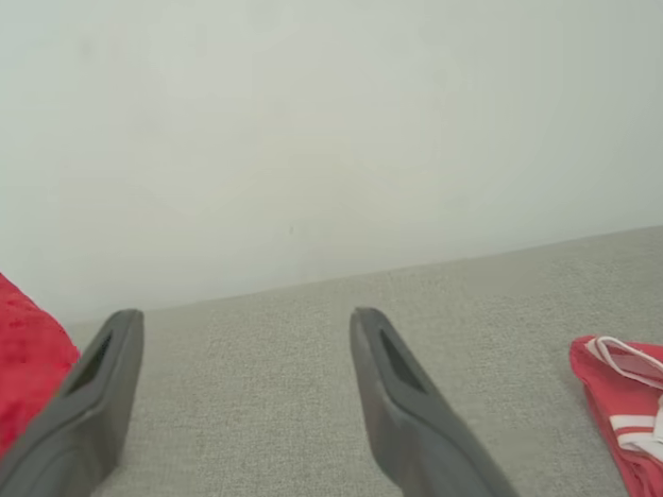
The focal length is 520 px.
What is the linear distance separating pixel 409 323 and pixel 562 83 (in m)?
0.327

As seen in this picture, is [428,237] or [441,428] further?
[428,237]

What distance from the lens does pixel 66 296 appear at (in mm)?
654

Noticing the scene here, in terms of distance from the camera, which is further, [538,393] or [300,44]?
[300,44]

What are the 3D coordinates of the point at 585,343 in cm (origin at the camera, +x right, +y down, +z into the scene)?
(12.7, 4.8, 27.9)

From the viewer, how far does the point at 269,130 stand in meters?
0.568

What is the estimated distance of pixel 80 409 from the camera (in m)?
0.075

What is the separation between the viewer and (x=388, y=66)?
0.544 meters

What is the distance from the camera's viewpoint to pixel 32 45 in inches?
20.57

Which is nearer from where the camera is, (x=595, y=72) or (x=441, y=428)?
(x=441, y=428)

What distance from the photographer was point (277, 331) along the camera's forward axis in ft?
1.308

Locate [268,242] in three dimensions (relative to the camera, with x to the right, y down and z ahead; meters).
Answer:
(-0.076, -0.007, 0.624)

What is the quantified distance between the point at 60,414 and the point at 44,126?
1.920 ft

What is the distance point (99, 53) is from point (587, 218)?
1.823 feet

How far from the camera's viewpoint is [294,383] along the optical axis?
1.097 feet

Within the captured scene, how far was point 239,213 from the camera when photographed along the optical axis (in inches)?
23.97

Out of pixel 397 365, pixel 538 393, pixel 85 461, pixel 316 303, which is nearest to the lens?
pixel 85 461

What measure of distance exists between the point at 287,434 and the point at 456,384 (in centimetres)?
10.3

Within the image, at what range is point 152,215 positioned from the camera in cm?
60.7

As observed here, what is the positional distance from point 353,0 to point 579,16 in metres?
0.213

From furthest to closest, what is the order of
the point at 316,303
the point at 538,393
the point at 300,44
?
the point at 300,44
the point at 316,303
the point at 538,393

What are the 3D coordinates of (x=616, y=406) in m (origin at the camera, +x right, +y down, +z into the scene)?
(0.133, 0.075, 0.261)

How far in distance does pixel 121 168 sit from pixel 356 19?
0.983ft
